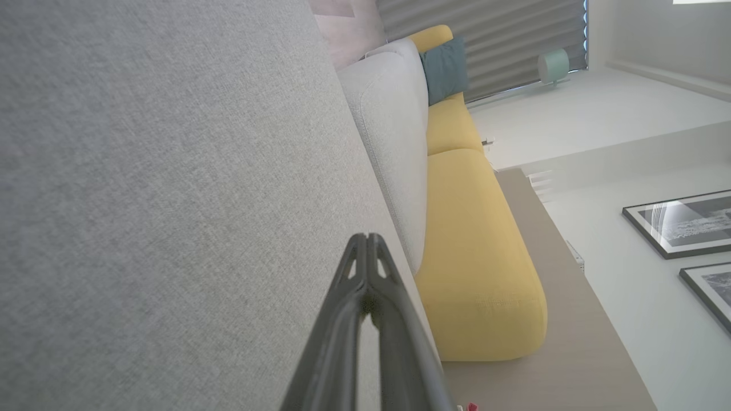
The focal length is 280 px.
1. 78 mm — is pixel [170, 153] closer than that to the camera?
No
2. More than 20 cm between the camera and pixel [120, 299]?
No
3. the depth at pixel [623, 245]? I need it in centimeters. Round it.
142 cm
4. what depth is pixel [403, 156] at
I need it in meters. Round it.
0.76 m
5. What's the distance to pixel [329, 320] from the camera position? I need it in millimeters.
68 mm
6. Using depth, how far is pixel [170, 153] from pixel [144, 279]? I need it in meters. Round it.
0.06 m
